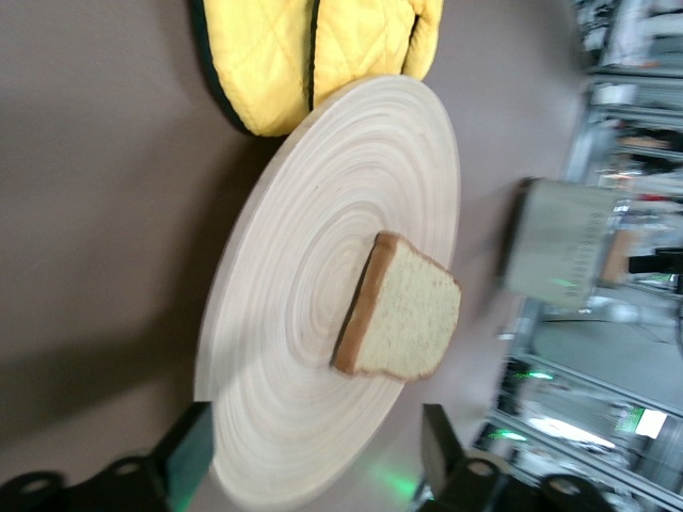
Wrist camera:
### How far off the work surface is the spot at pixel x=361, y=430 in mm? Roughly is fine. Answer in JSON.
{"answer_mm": 31}

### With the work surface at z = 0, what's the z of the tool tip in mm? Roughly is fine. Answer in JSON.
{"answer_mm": 88}

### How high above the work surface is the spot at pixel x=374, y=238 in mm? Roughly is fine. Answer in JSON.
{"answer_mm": 18}

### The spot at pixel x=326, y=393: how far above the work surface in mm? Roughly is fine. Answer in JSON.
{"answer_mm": 20}

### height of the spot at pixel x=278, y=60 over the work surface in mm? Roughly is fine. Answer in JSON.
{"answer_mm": 18}

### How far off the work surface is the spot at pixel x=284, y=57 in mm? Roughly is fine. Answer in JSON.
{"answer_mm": 19}

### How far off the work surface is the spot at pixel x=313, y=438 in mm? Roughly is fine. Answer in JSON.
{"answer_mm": 24}

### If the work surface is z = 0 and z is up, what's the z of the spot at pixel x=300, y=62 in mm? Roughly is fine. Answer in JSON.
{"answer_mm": 20}

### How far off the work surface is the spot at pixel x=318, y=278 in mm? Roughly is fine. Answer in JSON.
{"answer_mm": 17}

